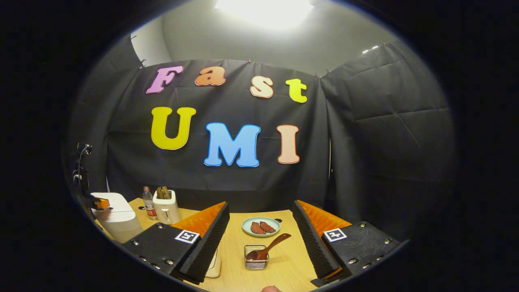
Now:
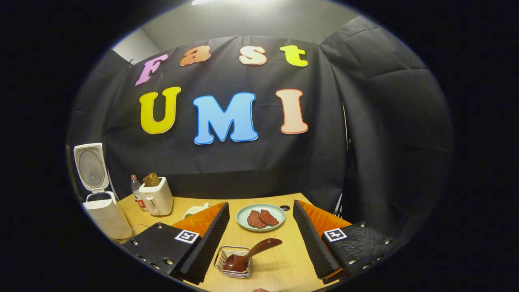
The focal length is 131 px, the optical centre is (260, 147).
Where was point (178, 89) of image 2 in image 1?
[193, 111]
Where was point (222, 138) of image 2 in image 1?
[229, 163]
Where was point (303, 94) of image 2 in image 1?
[298, 130]
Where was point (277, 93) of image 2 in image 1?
[278, 128]
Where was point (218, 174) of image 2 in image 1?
[223, 191]
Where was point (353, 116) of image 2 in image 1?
[337, 150]
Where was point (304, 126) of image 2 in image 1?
[296, 158]
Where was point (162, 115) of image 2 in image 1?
[175, 133]
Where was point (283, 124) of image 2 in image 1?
[280, 155]
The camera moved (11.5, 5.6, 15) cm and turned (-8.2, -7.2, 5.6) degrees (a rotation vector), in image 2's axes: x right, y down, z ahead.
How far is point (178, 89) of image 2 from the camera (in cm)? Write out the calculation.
In image 1: (193, 111)
Lens distortion: too large to triangulate
Depth by eye ≈ 59.6 cm
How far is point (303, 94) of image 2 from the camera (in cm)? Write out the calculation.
In image 1: (298, 130)
Lens distortion: too large to triangulate
Depth by eye ≈ 69.0 cm
